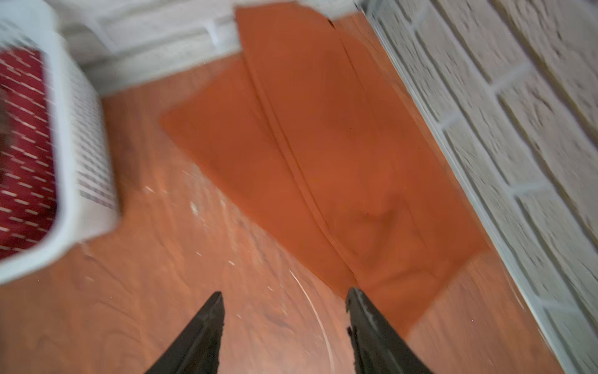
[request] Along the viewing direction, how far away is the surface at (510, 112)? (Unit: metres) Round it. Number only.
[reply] 0.23
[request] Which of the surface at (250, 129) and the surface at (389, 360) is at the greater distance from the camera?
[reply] surface at (250, 129)
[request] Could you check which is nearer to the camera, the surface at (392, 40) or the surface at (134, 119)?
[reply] surface at (134, 119)
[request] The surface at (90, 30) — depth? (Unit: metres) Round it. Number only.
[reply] 0.26
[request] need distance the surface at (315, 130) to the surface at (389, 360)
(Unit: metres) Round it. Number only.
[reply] 0.28
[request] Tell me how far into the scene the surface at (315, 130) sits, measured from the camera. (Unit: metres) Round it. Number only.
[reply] 0.31
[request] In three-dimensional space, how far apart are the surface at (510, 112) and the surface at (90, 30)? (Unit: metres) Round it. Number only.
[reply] 0.51
